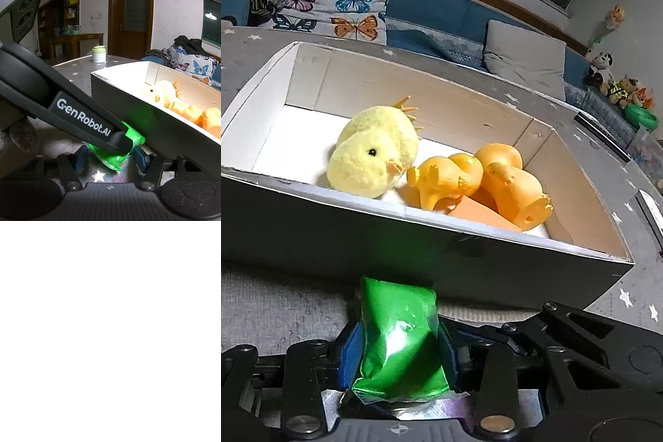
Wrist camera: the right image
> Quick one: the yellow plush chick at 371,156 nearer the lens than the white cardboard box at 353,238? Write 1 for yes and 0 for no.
0
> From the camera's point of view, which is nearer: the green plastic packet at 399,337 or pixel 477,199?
The green plastic packet at 399,337 is closer.
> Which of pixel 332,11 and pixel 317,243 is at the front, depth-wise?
That's pixel 317,243.
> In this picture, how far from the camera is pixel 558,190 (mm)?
Pixel 558,190 sits about 323 mm away.
